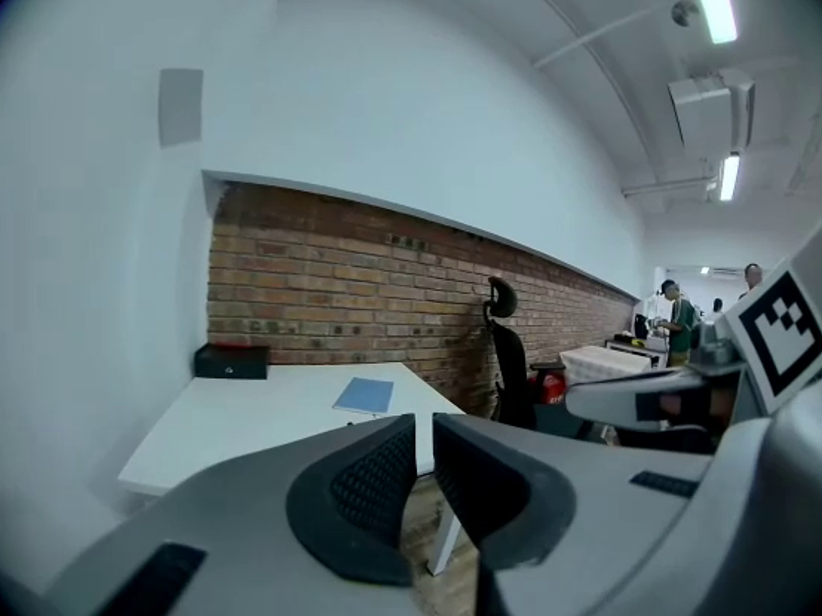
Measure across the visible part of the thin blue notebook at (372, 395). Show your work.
Actual span ≈ 14.4 cm
Endpoints: (343, 392), (389, 398)
Span in pixels = √((389 - 343)² + (398 - 392)²) = 46 px
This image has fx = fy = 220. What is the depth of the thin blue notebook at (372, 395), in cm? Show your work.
Distance from the camera = focal length × actual span / span in pixels = 220 × 14.4 / 46 = 68.9 cm
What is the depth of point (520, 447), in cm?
6.2
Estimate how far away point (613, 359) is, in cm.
136.2
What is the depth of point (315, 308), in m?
0.836
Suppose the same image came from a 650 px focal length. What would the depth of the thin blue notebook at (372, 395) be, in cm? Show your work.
Distance from the camera = focal length × actual span / span in pixels = 650 × 14.4 / 46 = 203.5 cm
